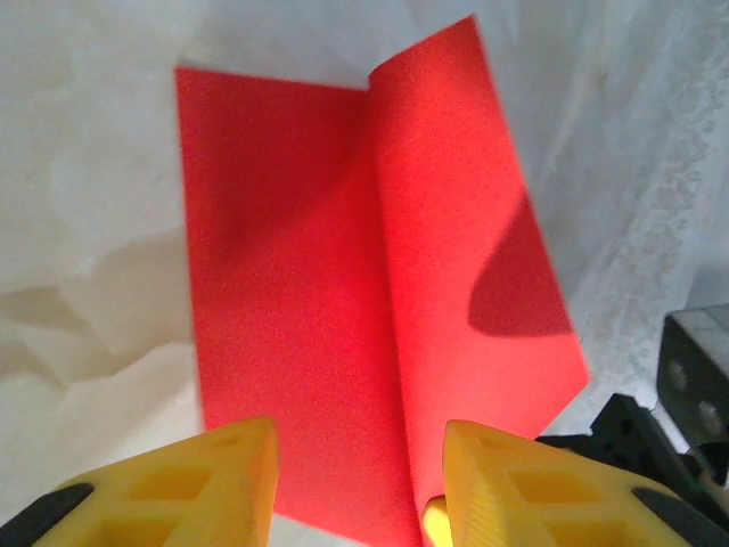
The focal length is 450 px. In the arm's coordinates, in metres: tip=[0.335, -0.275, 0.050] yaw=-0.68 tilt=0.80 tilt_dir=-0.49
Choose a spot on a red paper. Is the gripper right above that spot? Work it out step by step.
Red paper: pixel (378, 302)
Going straight down, the gripper lands at: (270, 381)
Offset right in the picture: about 0.039 m
Offset up in the picture: about 0.012 m
Picture right, in the arm's axes = (cos(yaw), sin(yaw)) = (cos(-0.68), sin(-0.68)) = (0.778, -0.629)
Picture up, in the arm's axes = (-sin(yaw), cos(yaw)) = (0.629, 0.778)
Move = offset right * picture right + offset up * picture up = 0.039 * (0.778, -0.629) + 0.012 * (0.629, 0.778) = (0.038, -0.015) m
Target = tip + move = (0.335, -0.275) + (0.038, -0.015) = (0.373, -0.290) m
Distance to move = sqrt(0.038^2 + (-0.015)^2) = 0.041 m
Lined up (within 0.02 m)? 0.041 >= 0.02, so no
